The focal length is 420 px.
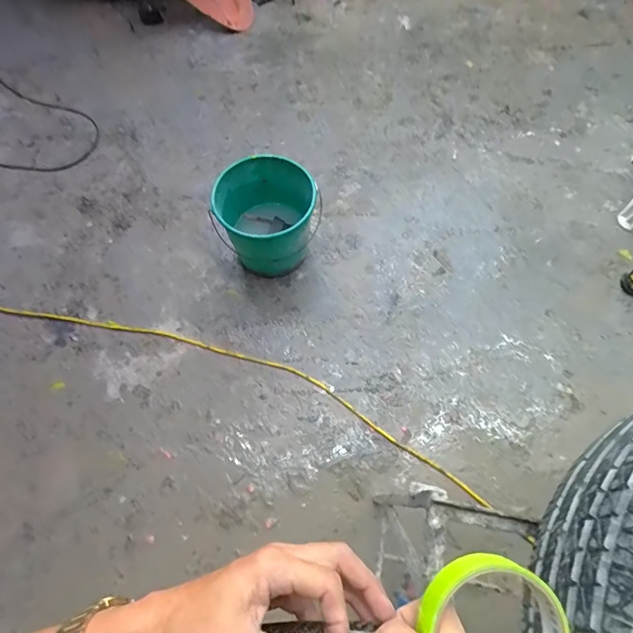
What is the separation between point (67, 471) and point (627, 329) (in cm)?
170.3

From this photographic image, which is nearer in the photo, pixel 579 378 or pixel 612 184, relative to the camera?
pixel 579 378

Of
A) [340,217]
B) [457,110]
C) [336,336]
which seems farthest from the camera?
[457,110]

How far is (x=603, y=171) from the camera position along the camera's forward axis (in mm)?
1563

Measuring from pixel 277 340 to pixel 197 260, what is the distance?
422 millimetres

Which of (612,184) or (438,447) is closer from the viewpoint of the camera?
(438,447)

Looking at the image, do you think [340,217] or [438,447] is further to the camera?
[340,217]

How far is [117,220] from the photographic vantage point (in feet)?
5.037

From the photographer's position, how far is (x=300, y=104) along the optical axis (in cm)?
175.8

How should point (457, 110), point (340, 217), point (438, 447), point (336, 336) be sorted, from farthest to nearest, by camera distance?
1. point (457, 110)
2. point (340, 217)
3. point (336, 336)
4. point (438, 447)

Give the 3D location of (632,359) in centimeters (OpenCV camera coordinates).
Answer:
(93.0, 12.5, 123.2)

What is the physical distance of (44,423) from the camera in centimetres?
125.1

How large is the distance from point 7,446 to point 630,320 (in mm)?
1918

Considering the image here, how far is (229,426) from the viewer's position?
1.183 metres

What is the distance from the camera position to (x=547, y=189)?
153.2 cm

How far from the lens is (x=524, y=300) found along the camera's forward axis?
1.341 m

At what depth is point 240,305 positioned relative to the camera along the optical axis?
136.3cm

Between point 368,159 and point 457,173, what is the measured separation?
338 millimetres

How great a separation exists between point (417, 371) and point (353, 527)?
46.0cm

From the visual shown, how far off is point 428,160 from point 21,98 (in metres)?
1.882

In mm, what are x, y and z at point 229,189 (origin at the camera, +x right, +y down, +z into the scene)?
(-262, -383, 1261)

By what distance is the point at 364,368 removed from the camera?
4.076 ft

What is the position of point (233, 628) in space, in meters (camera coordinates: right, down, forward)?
(-0.047, 0.176, 0.237)
